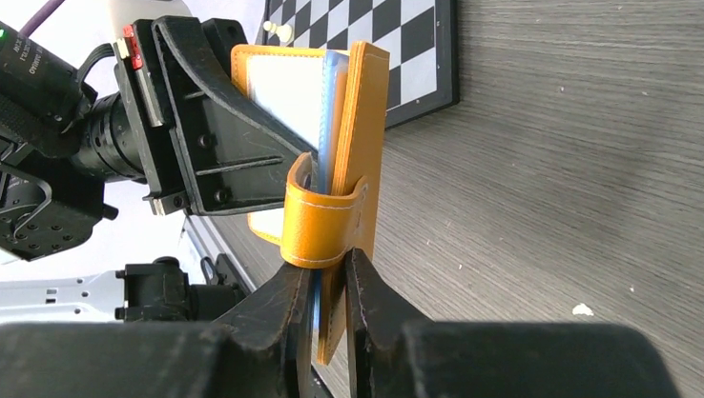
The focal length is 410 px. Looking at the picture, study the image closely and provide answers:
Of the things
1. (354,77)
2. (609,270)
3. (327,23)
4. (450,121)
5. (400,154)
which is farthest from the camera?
(327,23)

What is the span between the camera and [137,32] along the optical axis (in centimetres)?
19.1

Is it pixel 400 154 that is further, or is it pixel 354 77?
pixel 400 154

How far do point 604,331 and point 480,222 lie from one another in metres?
0.259

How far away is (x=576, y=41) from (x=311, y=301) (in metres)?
0.236

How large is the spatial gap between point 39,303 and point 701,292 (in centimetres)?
52.7

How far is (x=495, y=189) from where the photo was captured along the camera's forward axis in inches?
10.98

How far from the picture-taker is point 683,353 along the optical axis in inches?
7.51

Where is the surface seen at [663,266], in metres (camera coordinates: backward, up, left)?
(-0.201, -0.033, -0.150)

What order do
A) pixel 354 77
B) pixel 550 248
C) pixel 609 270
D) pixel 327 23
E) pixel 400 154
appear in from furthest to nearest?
pixel 327 23
pixel 400 154
pixel 550 248
pixel 609 270
pixel 354 77

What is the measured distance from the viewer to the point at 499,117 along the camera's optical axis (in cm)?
28.6

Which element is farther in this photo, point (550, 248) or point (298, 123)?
point (550, 248)

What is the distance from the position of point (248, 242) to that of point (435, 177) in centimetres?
32.6

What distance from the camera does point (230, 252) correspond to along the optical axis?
1.985 feet

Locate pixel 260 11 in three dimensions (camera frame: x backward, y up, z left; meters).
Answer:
(-0.634, 0.289, 0.141)

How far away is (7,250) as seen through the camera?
28.0cm

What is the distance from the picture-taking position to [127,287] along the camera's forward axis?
0.441m

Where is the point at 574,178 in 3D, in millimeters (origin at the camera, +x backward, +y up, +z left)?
(-240, 12, -128)

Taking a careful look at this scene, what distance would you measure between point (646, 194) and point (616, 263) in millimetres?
38

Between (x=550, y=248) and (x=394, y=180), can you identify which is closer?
(x=550, y=248)

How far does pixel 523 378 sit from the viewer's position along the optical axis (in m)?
0.031

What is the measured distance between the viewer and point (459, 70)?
1.048ft

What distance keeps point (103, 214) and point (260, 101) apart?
16.4 cm
